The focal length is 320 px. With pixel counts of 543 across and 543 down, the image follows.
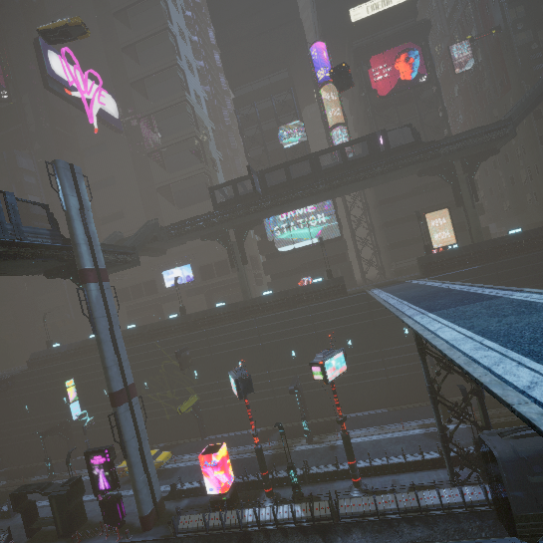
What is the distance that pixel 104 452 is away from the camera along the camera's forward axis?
76.7ft

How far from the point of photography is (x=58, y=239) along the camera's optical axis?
2292 cm

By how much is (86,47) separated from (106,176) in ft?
72.6

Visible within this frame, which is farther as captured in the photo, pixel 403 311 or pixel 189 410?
pixel 189 410

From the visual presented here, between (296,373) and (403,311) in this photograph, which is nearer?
(403,311)

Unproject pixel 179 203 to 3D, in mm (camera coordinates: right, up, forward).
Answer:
(-15155, 11051, 53723)

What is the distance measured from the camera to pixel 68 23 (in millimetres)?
31505

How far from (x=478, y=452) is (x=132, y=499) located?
27.1 meters

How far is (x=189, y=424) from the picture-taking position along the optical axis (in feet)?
119

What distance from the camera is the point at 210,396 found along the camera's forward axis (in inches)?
1402

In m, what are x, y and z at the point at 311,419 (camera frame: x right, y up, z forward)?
(4.26, -15.92, 33.19)

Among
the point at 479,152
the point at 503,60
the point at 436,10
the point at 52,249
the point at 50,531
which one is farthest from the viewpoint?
the point at 436,10

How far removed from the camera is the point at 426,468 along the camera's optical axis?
20.9 m

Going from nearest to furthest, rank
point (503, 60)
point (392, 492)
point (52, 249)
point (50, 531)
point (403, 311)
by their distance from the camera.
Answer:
point (403, 311) → point (392, 492) → point (52, 249) → point (50, 531) → point (503, 60)

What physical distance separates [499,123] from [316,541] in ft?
122

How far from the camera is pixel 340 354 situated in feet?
70.4

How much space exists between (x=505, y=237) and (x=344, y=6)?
36.1 meters

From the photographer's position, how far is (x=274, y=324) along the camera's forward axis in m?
34.1

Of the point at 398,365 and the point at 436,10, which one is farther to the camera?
the point at 436,10

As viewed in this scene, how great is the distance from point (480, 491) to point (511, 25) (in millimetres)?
48376

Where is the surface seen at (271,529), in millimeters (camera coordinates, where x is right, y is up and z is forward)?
(1, -16198, 19167)

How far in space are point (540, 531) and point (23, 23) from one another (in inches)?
3744

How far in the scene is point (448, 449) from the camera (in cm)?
1827
